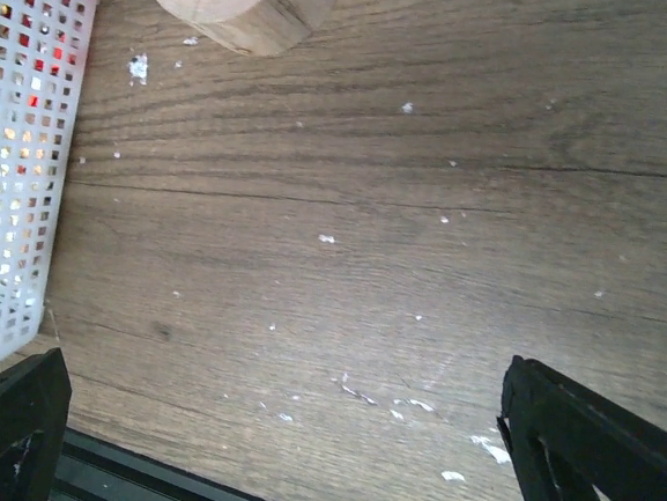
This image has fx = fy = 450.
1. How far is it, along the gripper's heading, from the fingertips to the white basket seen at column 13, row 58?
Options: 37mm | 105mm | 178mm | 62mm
178mm
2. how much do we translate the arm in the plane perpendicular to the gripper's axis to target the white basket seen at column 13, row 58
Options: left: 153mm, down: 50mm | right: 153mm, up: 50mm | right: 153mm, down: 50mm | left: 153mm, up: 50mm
left: 153mm, up: 50mm
